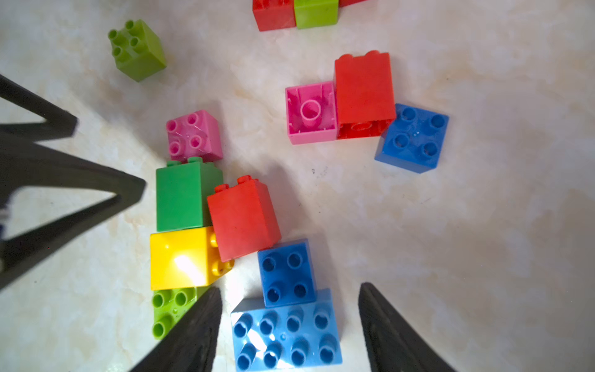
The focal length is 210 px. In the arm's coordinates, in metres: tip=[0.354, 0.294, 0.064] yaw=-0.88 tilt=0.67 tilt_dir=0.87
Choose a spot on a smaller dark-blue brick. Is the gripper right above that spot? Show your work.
Smaller dark-blue brick: at (287, 273)
Spot straight below the gripper: (299, 278)
Gap right in the image ≈ -0.007 m
Gap up in the image ≈ 0.002 m
Image right, in the arm's axes = (cos(yaw), sin(yaw)) = (cos(-0.88), sin(-0.88)) = (0.637, -0.771)
Image up, in the arm's axes = (-sin(yaw), cos(yaw)) = (0.771, 0.637)
Move = gap right × image right + gap up × image up = -0.007 × (0.637, -0.771) + 0.002 × (0.771, 0.637) = (-0.003, 0.007) m
New position = tip + move = (0.354, 0.294) + (-0.003, 0.007) = (0.351, 0.301) m
Distance to move = √((-0.003)² + 0.007²) = 0.008 m
Lined up (within 0.02 m)? 0.008 < 0.02, so yes
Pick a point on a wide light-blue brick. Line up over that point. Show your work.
Wide light-blue brick: at (287, 334)
Spot straight below the gripper: (299, 278)
Gap right in the image ≈ -0.008 m
Gap up in the image ≈ -0.031 m
Image right, in the arm's axes = (cos(yaw), sin(yaw)) = (cos(-0.88), sin(-0.88)) = (0.637, -0.771)
Image up, in the arm's axes = (-sin(yaw), cos(yaw)) = (0.771, 0.637)
Move = gap right × image right + gap up × image up = -0.008 × (0.637, -0.771) + (-0.031) × (0.771, 0.637) = (-0.029, -0.014) m
New position = tip + move = (0.354, 0.294) + (-0.029, -0.014) = (0.325, 0.280) m
Distance to move = √((-0.029)² + (-0.014)²) = 0.032 m
Lined up before the move (within 0.02 m)? 0.032 ≥ 0.02, so no
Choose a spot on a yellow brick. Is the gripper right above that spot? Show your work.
Yellow brick: at (180, 258)
Spot straight below the gripper: (299, 278)
Gap right in the image ≈ -0.073 m
Gap up in the image ≈ 0.010 m
Image right, in the arm's axes = (cos(yaw), sin(yaw)) = (cos(-0.88), sin(-0.88)) = (0.637, -0.771)
Image up, in the arm's axes = (-sin(yaw), cos(yaw)) = (0.771, 0.637)
Move = gap right × image right + gap up × image up = -0.073 × (0.637, -0.771) + 0.010 × (0.771, 0.637) = (-0.039, 0.063) m
New position = tip + move = (0.354, 0.294) + (-0.039, 0.063) = (0.315, 0.357) m
Distance to move = √((-0.039)² + 0.063²) = 0.074 m
Lined up (within 0.02 m)? 0.074 ≥ 0.02, so no
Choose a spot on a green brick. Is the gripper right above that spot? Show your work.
Green brick: at (182, 197)
Spot straight below the gripper: (299, 278)
Gap right in the image ≈ -0.075 m
Gap up in the image ≈ 0.046 m
Image right, in the arm's axes = (cos(yaw), sin(yaw)) = (cos(-0.88), sin(-0.88)) = (0.637, -0.771)
Image up, in the arm's axes = (-sin(yaw), cos(yaw)) = (0.771, 0.637)
Move = gap right × image right + gap up × image up = -0.075 × (0.637, -0.771) + 0.046 × (0.771, 0.637) = (-0.012, 0.087) m
New position = tip + move = (0.354, 0.294) + (-0.012, 0.087) = (0.342, 0.381) m
Distance to move = √((-0.012)² + 0.087²) = 0.088 m
Lined up (within 0.02 m)? 0.088 ≥ 0.02, so no
